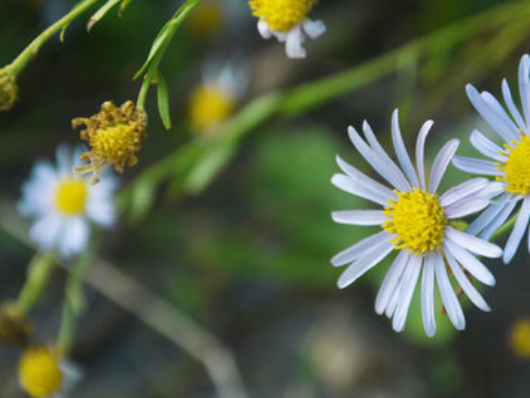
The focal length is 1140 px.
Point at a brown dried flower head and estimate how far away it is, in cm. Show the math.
Location: (112, 137)
Edge pixels: (84, 173), (134, 105)
Size in pixels = √((134 − 84)² + (173 − 105)²) = 84 px
True size ≈ 1.2 cm
Distance = focal length × true size ÷ size in pixels = 1140 × 1.2 ÷ 84 = 16.3 cm
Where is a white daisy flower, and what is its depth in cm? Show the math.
Location: (414, 227)
Edge pixels: (366, 122), (459, 328)
Size in pixels = √((459 − 366)² + (328 − 122)²) = 226 px
True size ≈ 3.3 cm
Distance = focal length × true size ÷ size in pixels = 1140 × 3.3 ÷ 226 = 16.6 cm
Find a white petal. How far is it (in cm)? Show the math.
Location: (428, 298)
Edge pixels: (428, 260), (429, 336)
Size in pixels = √((429 − 428)² + (336 − 260)²) = 76 px
True size ≈ 1.1 cm
Distance = focal length × true size ÷ size in pixels = 1140 × 1.1 ÷ 76 = 16.5 cm
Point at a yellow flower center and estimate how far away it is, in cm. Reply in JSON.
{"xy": [416, 221], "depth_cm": 16.5}
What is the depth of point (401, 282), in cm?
16.9
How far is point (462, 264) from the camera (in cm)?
16.2
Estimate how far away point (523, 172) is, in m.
0.158
